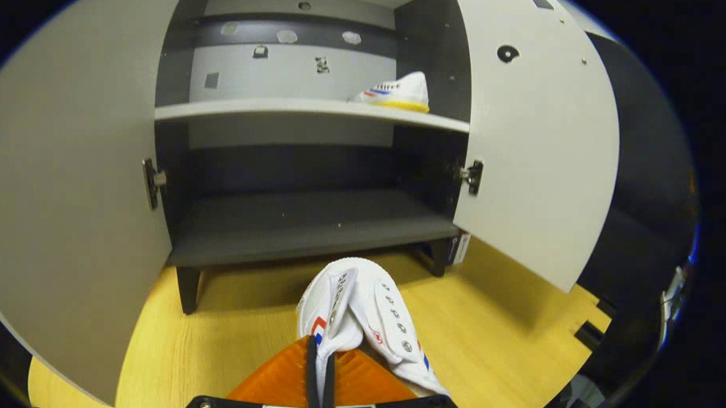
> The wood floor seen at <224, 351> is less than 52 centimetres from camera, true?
Yes.
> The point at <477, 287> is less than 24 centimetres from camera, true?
No.
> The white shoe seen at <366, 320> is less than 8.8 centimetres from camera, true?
No.
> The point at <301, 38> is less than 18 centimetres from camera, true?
No.
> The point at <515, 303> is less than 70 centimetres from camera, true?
Yes.
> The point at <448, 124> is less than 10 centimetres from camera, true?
No.
